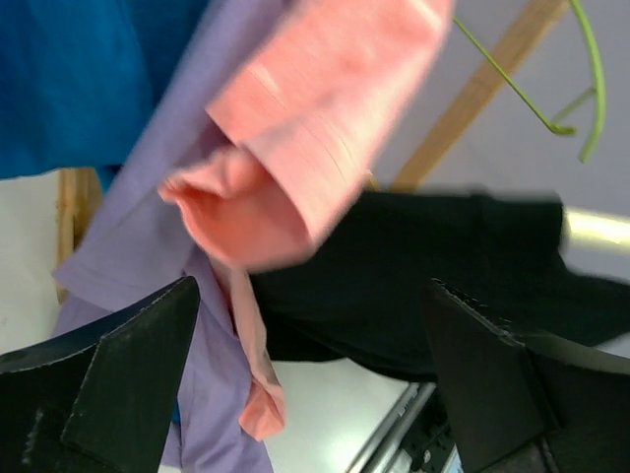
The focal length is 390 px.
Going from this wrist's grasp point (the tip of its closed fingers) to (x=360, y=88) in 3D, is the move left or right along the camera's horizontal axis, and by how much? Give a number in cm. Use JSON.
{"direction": "right", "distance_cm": 2.0}

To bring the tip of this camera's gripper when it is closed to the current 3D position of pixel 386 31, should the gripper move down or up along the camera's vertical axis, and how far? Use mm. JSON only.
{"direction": "up", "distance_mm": 106}

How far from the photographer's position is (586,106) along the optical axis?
1.929ft

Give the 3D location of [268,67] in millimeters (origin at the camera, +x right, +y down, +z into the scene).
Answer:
(-20, -72, 160)

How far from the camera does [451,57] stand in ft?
2.09

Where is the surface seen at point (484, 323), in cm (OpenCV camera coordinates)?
(4.3, 2.1, 9.8)

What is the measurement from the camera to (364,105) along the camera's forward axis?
0.15 m

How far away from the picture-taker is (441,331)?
0.417 ft

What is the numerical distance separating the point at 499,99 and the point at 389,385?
51.3 centimetres

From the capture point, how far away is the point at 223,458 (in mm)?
425

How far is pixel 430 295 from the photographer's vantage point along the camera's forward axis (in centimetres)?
13.9

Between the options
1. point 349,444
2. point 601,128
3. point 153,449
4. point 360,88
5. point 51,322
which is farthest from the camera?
point 601,128

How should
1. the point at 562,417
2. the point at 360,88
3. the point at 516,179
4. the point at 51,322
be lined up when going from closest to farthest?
the point at 562,417, the point at 360,88, the point at 51,322, the point at 516,179

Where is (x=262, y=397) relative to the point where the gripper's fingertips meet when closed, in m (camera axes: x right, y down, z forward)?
(-0.061, 0.164, 0.296)

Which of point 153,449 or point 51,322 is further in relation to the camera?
point 51,322

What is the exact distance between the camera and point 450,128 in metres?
0.66

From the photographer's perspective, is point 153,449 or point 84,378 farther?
point 153,449

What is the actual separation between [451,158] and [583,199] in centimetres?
23.4

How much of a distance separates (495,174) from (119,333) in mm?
742

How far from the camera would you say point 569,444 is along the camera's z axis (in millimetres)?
67

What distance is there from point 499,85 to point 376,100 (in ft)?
1.90

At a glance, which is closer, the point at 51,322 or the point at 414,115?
the point at 51,322

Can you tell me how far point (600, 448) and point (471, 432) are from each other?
0.05 m

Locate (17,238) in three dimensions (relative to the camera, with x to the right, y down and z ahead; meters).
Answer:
(-0.379, -0.002, 0.480)

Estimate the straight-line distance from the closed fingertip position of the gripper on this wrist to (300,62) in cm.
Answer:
9.4

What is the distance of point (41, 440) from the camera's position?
65 mm

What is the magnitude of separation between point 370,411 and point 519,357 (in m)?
0.54
